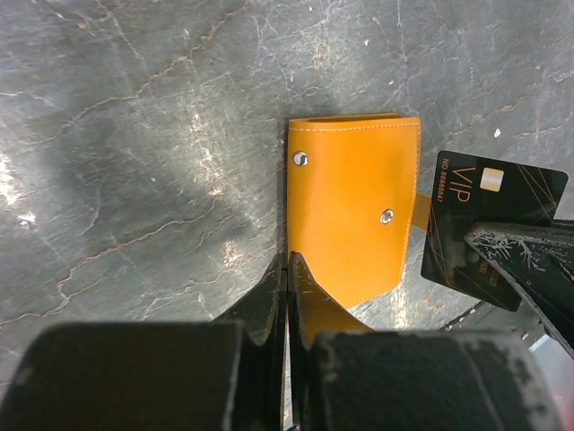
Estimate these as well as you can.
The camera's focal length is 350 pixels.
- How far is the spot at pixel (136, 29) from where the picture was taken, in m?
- 0.118 meters, roughly.
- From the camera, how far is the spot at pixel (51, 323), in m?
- Looks like 0.132 meters.
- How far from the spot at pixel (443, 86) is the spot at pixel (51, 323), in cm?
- They're about 22.6 centimeters apart.
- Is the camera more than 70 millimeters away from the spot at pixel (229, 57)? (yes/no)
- Yes
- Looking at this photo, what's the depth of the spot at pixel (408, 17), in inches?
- Depth: 6.9 inches.
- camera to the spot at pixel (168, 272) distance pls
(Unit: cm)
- 15.1 centimeters or so.
